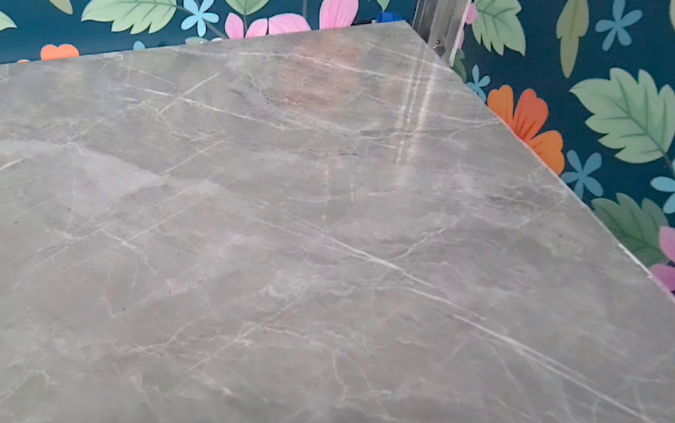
depth from camera for pixel (x=401, y=360)
a) 483mm b) 216mm c) 323mm d) 144mm

b

depth from camera for pixel (x=643, y=270)
a) 548mm b) 141mm c) 278mm

c

depth from camera for pixel (x=464, y=385)
a) 125mm b) 213mm c) 617mm d) 362mm

b

depth from camera for pixel (x=221, y=144)
a) 188mm b) 309mm

b

depth from camera for pixel (x=621, y=17)
a) 363mm b) 189mm

a

